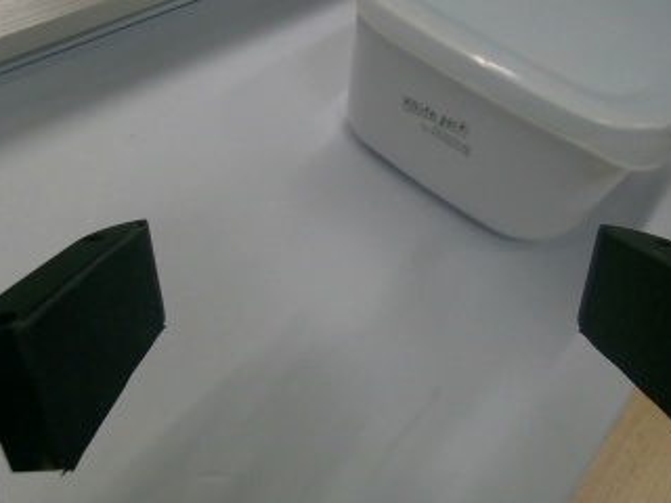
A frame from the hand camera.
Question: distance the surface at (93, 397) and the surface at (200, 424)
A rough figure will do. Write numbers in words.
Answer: Fifty-nine millimetres

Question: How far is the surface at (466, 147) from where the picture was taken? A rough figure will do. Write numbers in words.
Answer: One hundred fifty-one millimetres

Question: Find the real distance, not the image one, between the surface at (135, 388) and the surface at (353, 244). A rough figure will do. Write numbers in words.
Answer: Eighty-four millimetres

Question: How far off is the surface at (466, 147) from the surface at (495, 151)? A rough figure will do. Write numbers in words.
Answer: Ten millimetres

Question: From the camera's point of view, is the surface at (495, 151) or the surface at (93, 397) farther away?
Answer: The surface at (495, 151)

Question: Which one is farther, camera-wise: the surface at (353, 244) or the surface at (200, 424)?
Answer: The surface at (353, 244)

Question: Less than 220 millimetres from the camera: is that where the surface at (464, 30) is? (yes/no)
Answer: Yes

